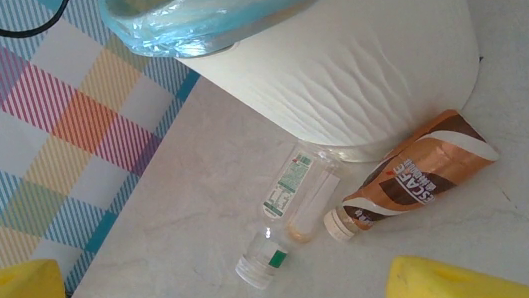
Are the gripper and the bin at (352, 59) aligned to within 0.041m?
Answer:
No
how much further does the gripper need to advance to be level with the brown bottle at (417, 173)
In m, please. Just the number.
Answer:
0.221
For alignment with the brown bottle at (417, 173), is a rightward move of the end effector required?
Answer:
Yes
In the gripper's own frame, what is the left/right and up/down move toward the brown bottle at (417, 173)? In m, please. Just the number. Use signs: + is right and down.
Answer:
(0.171, 0.111)
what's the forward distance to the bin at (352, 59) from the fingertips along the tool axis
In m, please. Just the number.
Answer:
0.212
